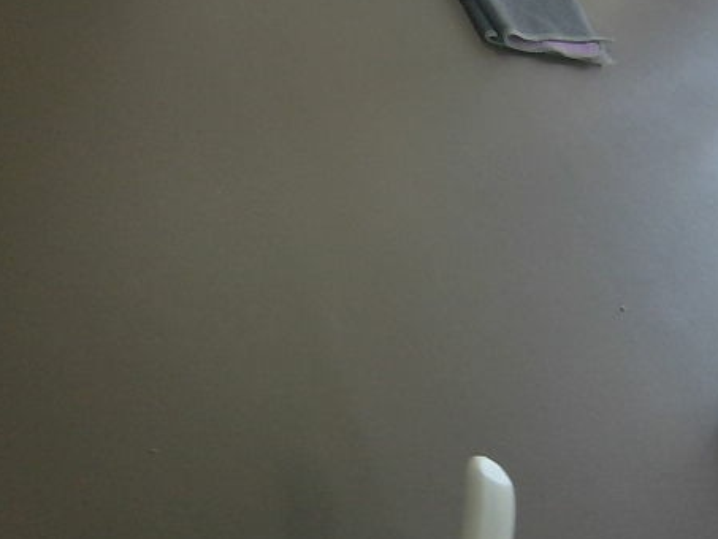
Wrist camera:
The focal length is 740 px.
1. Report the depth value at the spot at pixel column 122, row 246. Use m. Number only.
0.325
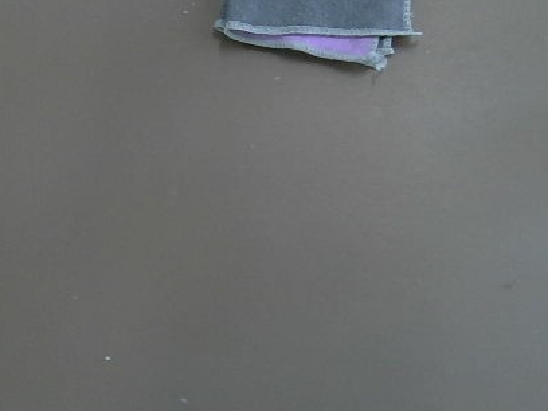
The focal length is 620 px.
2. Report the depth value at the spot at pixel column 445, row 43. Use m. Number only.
0.430
